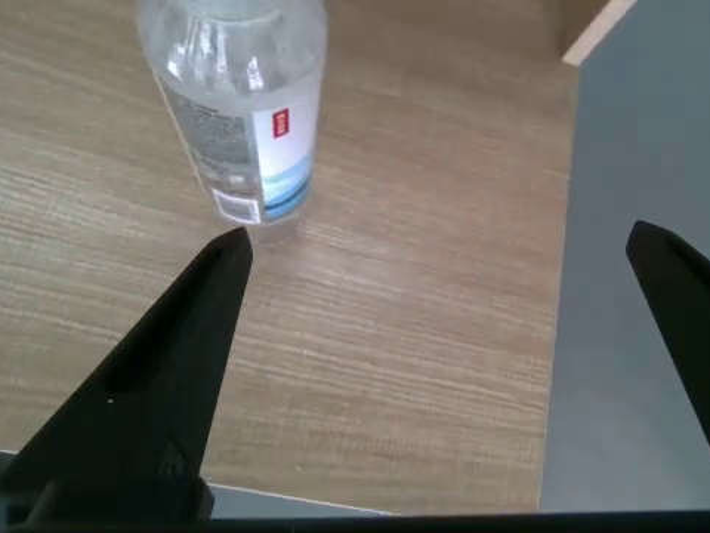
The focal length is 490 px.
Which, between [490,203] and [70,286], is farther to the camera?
[490,203]

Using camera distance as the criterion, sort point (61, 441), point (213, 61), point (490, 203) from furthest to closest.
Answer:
point (490, 203) → point (213, 61) → point (61, 441)

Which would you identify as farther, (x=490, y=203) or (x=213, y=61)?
(x=490, y=203)

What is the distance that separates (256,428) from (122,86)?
22.1 centimetres

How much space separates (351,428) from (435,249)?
0.400 ft

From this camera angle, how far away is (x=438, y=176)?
325 mm

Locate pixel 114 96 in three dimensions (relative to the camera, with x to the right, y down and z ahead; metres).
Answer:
(-0.145, -0.103, 0.305)

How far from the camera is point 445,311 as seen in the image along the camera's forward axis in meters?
0.30

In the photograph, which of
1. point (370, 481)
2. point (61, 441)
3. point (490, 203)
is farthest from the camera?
point (490, 203)

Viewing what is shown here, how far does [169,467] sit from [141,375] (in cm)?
1.5

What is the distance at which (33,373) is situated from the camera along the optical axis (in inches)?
10.33

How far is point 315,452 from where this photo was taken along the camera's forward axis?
0.887ft

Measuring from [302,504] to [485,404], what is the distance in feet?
0.39

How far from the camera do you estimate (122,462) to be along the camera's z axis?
0.07 meters

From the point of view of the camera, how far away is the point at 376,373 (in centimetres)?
28.6

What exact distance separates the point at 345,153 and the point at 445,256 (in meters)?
0.10

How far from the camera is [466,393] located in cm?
29.0

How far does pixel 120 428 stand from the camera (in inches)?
2.83

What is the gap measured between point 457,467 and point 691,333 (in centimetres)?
21.6

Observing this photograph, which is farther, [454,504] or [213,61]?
[454,504]

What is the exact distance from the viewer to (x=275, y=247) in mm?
297

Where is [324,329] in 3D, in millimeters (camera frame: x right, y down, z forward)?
(-17, 37, 288)

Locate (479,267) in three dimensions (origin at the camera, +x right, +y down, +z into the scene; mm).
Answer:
(83, 0, 313)
